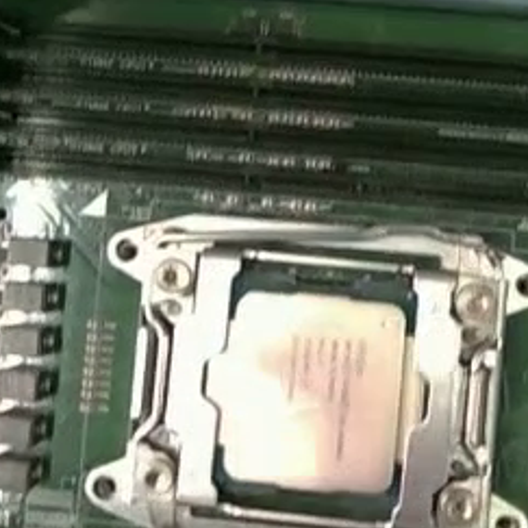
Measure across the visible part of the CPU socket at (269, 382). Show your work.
Real size ≈ 8.3 cm
Edge pixels: (136, 371), (498, 401)
Size in the image = √((498 - 136)² + (401 - 371)²) = 363 px
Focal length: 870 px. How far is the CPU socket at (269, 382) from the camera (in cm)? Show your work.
Depth = focal length · real size / size in the image = 870 · 8.3 / 363 = 19.9 cm
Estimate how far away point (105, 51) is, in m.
0.205
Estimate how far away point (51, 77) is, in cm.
20.4
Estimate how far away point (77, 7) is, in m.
0.206
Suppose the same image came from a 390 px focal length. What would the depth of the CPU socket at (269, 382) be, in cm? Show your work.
Depth = focal length · real size / size in the image = 390 · 8.3 / 363 = 8.9 cm
